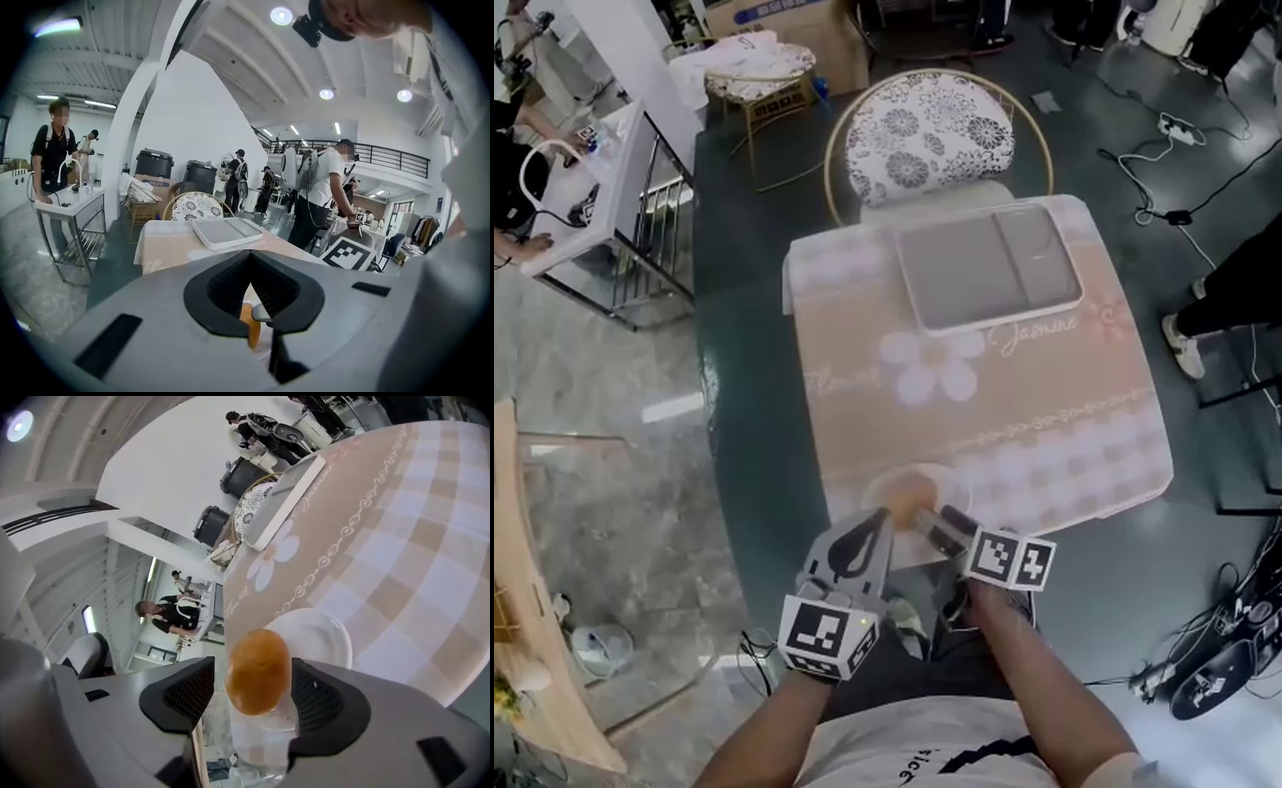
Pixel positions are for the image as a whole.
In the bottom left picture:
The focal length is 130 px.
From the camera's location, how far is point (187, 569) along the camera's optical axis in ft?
5.67

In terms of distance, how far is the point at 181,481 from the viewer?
1.74 metres

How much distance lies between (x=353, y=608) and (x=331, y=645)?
0.04 m

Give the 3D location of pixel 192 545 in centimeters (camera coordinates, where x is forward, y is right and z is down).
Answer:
(380.0, -161.1, -144.4)

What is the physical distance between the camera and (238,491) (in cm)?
153.2

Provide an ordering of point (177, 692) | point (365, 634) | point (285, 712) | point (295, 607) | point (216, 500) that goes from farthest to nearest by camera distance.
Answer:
point (216, 500) > point (295, 607) > point (285, 712) > point (365, 634) > point (177, 692)

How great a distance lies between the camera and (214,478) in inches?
71.09

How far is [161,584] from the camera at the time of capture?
4.18m

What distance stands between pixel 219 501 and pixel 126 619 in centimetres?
429.4

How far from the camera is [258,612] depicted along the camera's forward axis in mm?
238

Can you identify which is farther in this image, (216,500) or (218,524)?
(216,500)

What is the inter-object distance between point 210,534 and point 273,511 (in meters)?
1.60

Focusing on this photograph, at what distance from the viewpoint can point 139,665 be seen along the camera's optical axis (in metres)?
3.60

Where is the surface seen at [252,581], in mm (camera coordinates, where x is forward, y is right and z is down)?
(309, 19, -26)

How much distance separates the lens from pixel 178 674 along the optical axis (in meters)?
0.06

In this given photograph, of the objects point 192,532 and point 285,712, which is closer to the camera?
point 285,712

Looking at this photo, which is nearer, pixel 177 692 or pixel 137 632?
pixel 177 692

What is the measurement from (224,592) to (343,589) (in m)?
0.40

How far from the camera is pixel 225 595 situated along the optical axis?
44.3cm

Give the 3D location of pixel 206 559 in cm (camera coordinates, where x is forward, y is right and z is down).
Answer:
(127.1, -38.3, -32.8)

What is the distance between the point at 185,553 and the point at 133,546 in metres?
0.75

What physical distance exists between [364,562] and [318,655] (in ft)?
0.35

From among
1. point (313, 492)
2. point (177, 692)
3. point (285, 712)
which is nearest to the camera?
point (177, 692)
